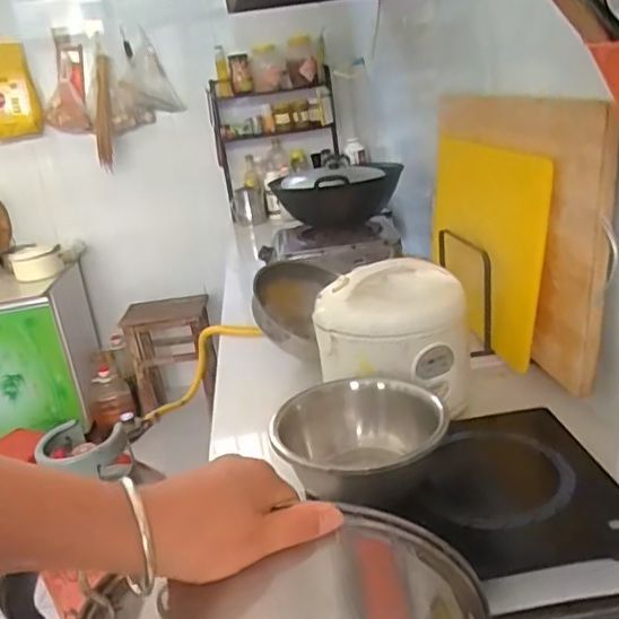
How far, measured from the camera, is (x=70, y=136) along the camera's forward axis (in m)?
2.707

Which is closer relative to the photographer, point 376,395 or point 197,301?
point 376,395

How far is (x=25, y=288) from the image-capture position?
97.05 inches

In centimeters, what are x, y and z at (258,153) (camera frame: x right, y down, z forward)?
(-23.5, -71.6, 289.4)

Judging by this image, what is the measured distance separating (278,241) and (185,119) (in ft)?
3.807

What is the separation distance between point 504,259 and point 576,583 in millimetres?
876

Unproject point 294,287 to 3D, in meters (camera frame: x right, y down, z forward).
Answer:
(-0.033, -0.048, 1.382)

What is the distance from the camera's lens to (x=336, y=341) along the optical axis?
38.17 inches

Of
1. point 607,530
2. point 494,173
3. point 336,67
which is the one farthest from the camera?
point 336,67

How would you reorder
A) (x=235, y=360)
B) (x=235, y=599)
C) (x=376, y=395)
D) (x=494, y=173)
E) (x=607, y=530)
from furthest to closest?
(x=235, y=360)
(x=494, y=173)
(x=376, y=395)
(x=607, y=530)
(x=235, y=599)

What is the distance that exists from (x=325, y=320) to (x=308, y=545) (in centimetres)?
60.9

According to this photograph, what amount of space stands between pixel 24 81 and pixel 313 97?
1196mm

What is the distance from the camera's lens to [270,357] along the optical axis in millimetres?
1516

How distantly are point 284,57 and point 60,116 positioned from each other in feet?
3.219

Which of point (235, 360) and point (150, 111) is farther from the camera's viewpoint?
point (150, 111)

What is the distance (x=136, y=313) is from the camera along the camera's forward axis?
2.725 m

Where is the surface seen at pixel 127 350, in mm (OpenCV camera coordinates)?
(-802, 181, 2779)

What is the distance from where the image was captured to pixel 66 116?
2615 mm

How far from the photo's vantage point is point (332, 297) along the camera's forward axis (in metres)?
0.981

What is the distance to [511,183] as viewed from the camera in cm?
127.6

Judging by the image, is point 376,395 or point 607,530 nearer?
point 607,530

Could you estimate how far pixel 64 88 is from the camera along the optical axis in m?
2.598

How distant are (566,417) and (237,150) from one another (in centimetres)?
222.0
